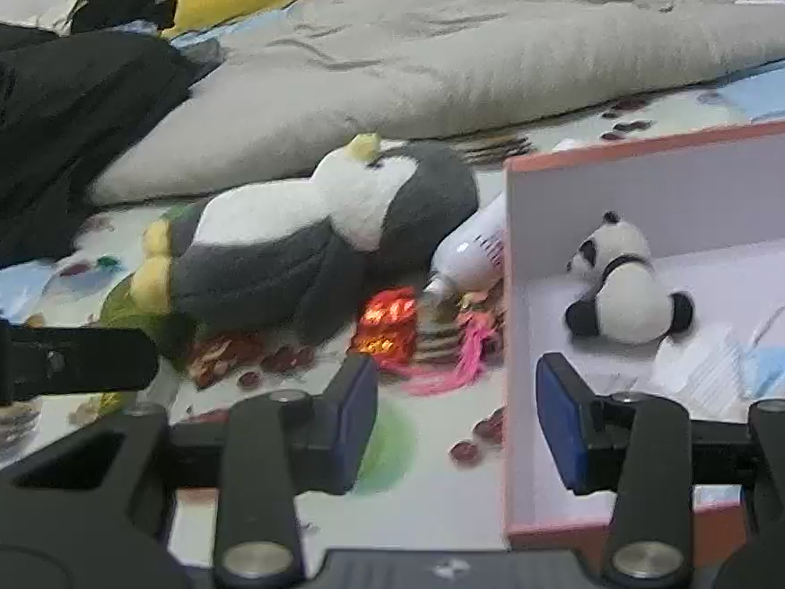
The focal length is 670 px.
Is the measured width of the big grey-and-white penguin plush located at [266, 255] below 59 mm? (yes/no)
no
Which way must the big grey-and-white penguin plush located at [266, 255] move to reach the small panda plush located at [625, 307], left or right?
right
